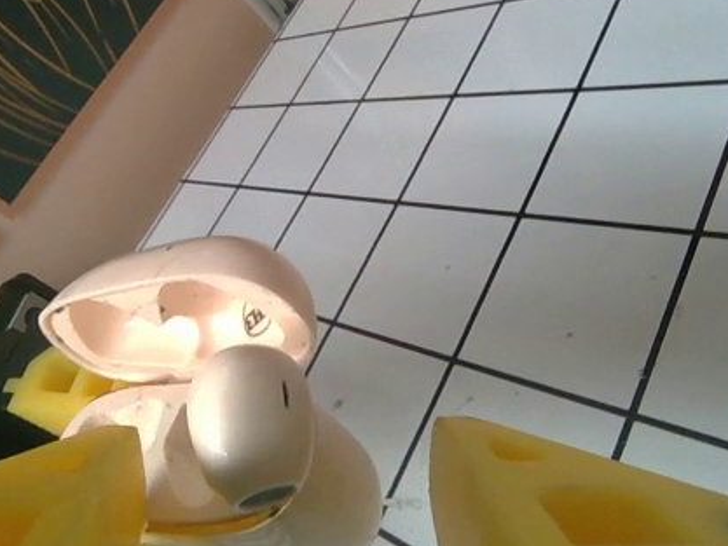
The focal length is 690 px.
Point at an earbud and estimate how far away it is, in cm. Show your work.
Location: (252, 414)
Edge pixels: (236, 346), (268, 507)
Apparent span = √((268 − 236)² + (507 − 346)²) = 164 px
Actual span ≈ 2.0 cm
Depth = focal length × actual span / apparent span = 690 × 2.0 / 164 = 8.4 cm
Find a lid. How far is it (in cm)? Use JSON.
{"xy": [142, 318], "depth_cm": 11.4}
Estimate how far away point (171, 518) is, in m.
0.094
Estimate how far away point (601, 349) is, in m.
0.339
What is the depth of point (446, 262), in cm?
43.7
